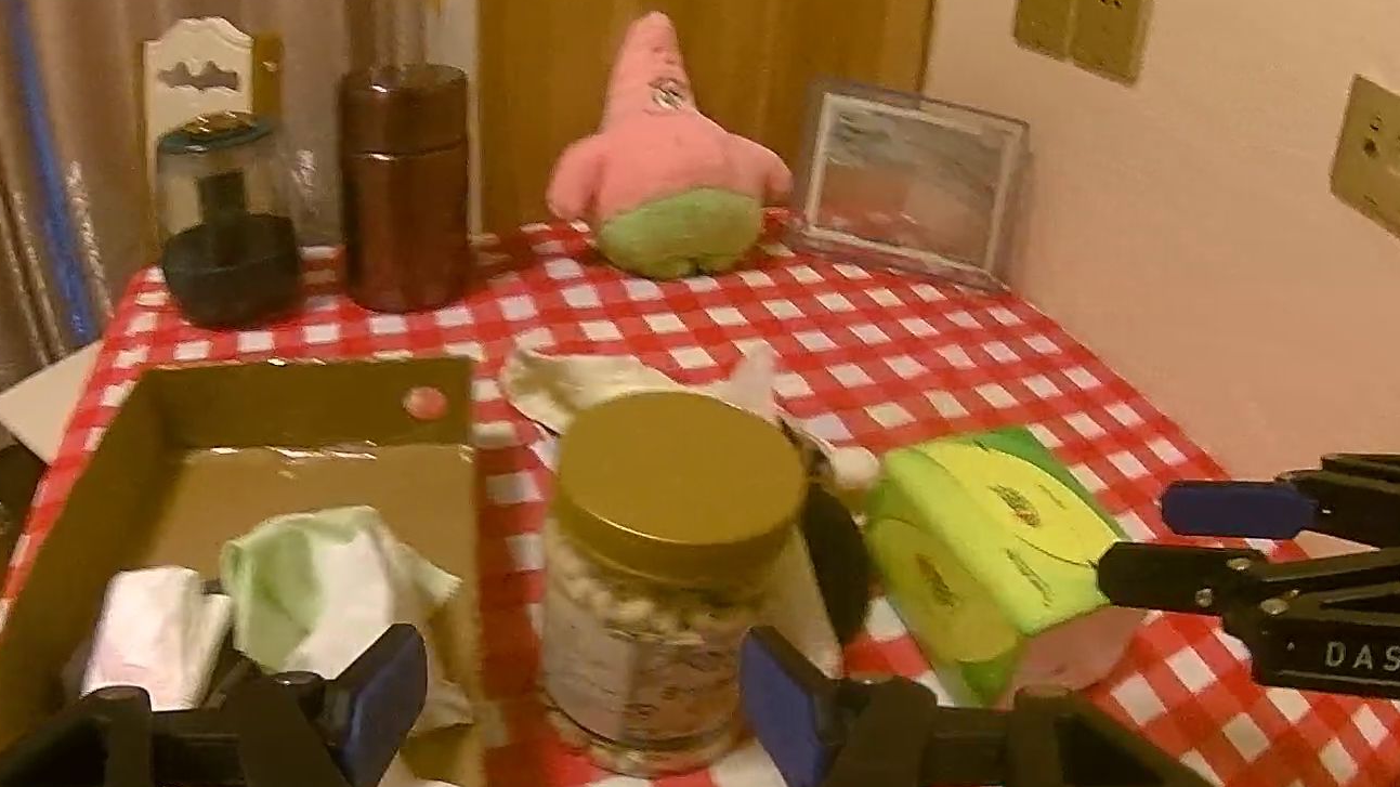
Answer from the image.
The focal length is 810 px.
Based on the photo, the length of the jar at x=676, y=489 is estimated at 0.160 metres.
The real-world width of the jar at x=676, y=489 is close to 0.080 metres.
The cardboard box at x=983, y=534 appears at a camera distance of 0.328 metres.
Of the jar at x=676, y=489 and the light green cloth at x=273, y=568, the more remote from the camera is the light green cloth.
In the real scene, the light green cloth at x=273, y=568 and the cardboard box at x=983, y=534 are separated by 0.309 metres, point to point.
